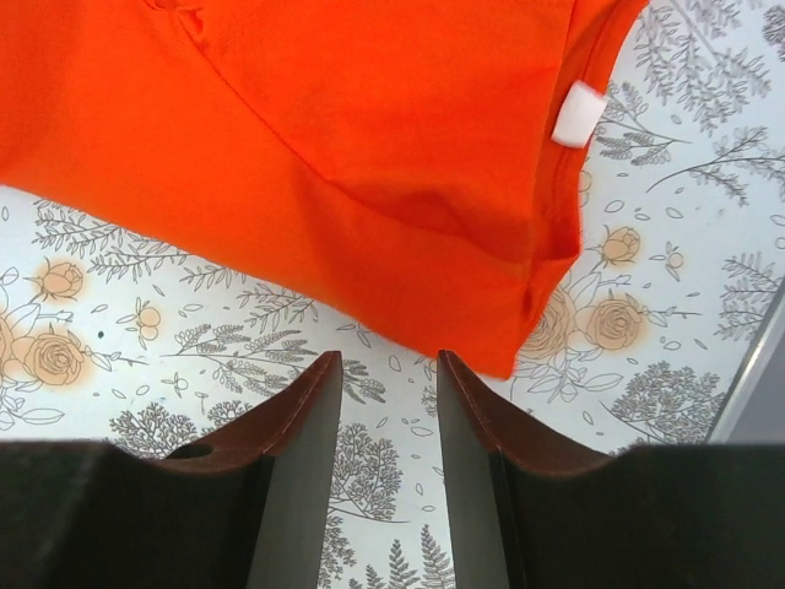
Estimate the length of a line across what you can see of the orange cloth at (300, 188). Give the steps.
Physical size: about 25.8 cm
Edges: (21, 188), (575, 188)
Apparent size = 575 - 21 = 554 px
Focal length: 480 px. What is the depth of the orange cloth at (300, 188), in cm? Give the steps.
Depth = focal length * physical size / apparent size = 480 * 25.8 / 554 = 22.4 cm
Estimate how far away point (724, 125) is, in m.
0.232
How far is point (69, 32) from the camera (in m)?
0.210
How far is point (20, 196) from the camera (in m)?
0.224
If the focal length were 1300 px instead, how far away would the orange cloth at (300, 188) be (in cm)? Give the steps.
Depth = focal length * physical size / apparent size = 1300 * 25.8 / 554 = 60.5 cm
